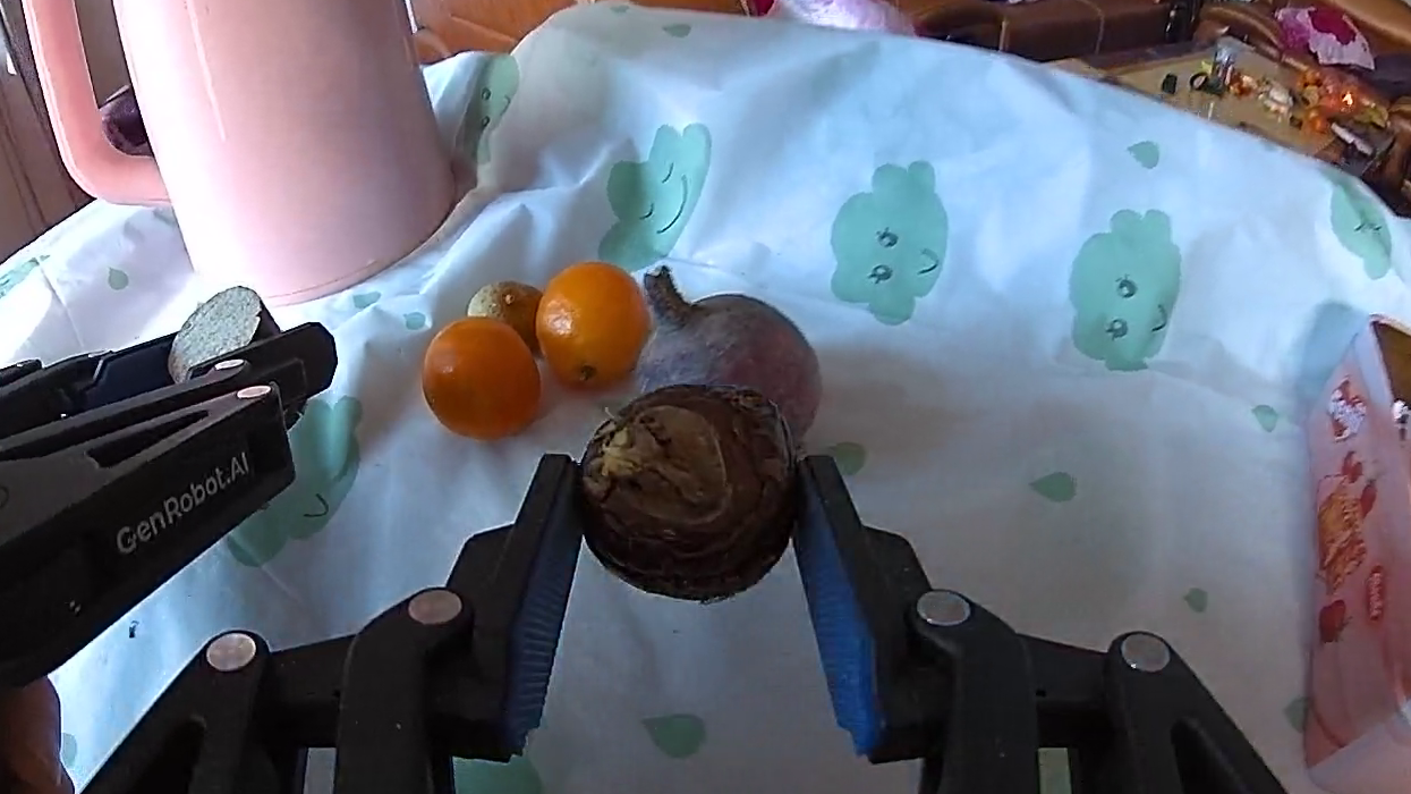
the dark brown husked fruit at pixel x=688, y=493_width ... 0.035 m
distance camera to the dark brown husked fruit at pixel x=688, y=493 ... 0.105 m
